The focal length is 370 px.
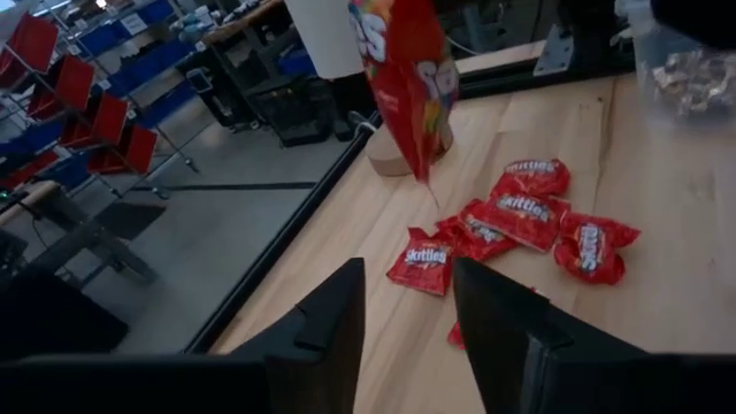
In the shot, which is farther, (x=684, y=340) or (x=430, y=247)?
(x=430, y=247)

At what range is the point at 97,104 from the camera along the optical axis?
317.2 cm

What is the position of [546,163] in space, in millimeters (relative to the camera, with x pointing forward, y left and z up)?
(429, -204, 54)

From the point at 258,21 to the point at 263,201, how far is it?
1.802 metres

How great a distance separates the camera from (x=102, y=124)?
124.65 inches

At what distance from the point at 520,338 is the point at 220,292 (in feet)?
7.303

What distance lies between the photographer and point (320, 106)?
2901 millimetres

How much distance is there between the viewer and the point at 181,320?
6.671ft

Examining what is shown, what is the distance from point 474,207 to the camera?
16.44 inches

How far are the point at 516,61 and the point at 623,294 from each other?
0.512 meters

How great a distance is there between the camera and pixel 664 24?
0.140m

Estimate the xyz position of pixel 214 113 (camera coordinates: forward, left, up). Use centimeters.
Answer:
(411.5, 173.1, 107.7)

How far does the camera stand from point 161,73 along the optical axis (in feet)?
14.373

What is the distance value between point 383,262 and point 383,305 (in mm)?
62

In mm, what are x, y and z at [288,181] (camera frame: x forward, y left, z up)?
(2767, 611, 217)

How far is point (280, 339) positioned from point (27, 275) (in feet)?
8.231

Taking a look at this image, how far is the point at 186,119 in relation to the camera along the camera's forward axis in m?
4.574

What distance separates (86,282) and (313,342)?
317.3 cm

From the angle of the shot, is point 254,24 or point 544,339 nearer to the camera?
point 544,339

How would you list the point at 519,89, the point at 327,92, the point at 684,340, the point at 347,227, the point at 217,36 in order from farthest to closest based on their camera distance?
1. the point at 217,36
2. the point at 327,92
3. the point at 519,89
4. the point at 347,227
5. the point at 684,340

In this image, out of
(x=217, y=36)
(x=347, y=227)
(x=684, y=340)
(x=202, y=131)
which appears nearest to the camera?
(x=684, y=340)

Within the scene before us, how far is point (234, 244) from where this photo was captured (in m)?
2.409

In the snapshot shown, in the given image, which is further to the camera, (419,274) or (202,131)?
(202,131)
